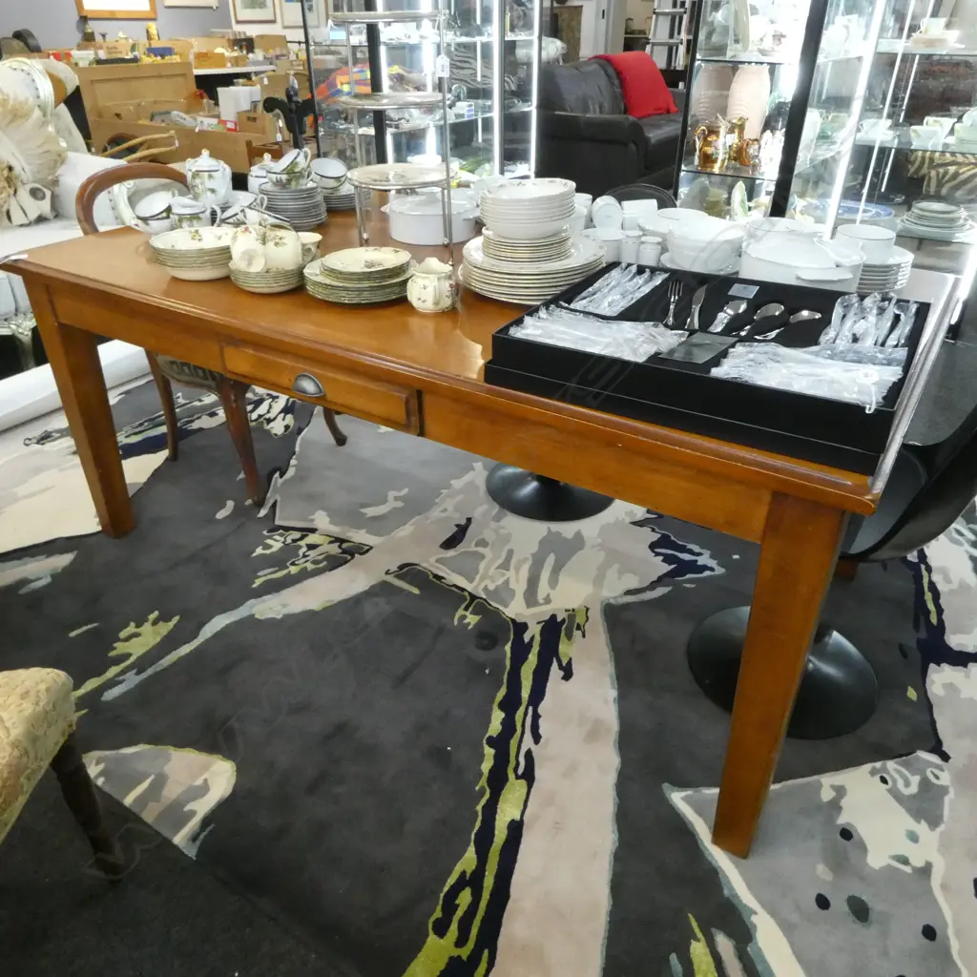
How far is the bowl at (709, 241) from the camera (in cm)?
180.4
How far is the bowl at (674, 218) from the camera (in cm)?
193.5
